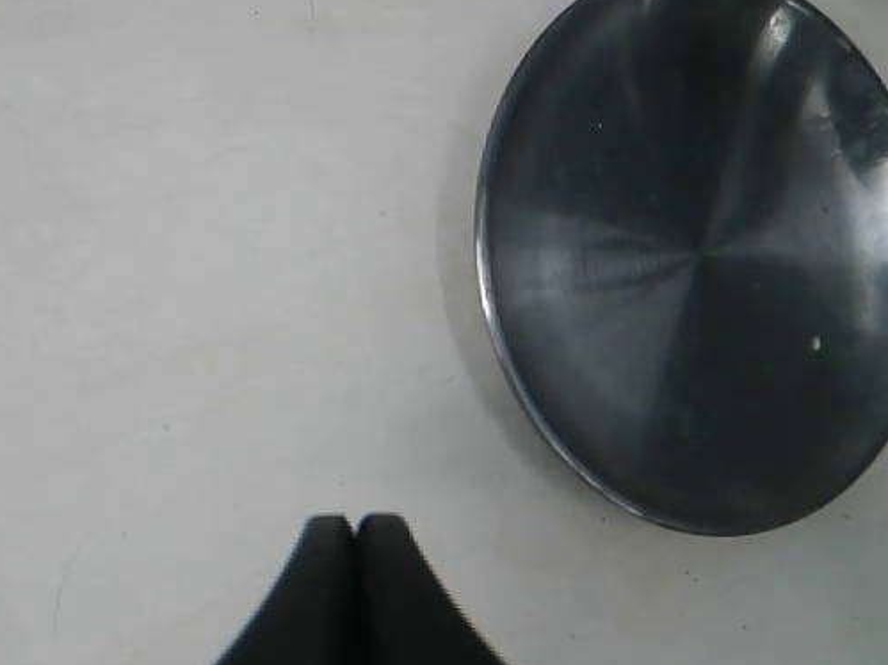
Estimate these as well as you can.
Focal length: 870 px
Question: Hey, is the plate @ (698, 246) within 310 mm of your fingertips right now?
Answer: yes

